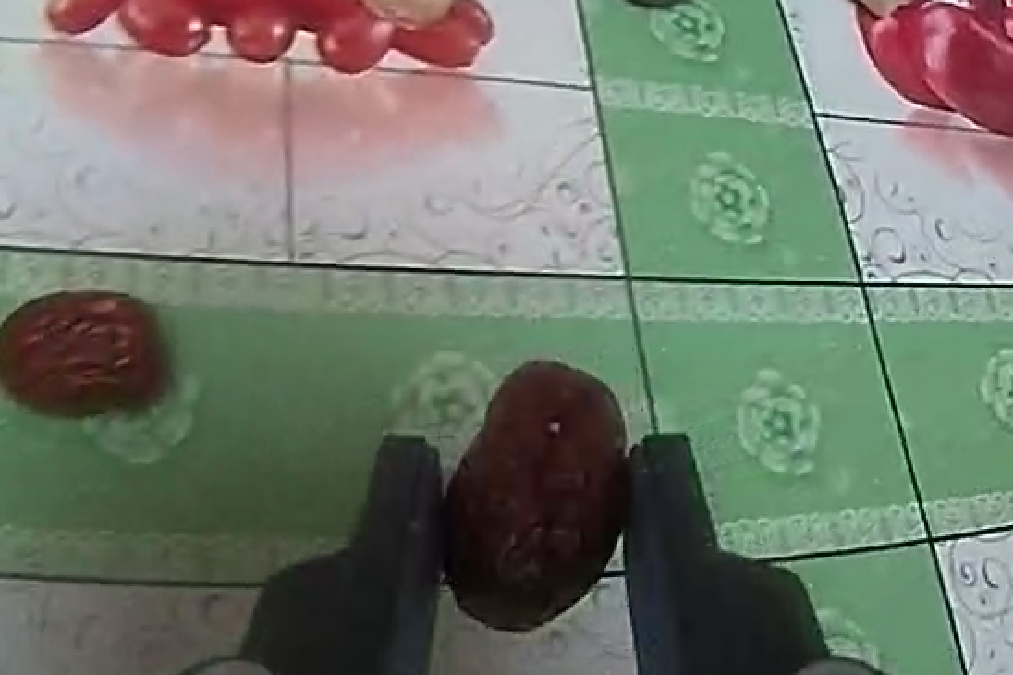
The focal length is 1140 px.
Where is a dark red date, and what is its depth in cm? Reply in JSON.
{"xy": [529, 518], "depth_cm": 11.3}
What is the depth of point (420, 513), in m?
0.10
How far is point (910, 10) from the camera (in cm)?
30.6
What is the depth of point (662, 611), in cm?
9.1
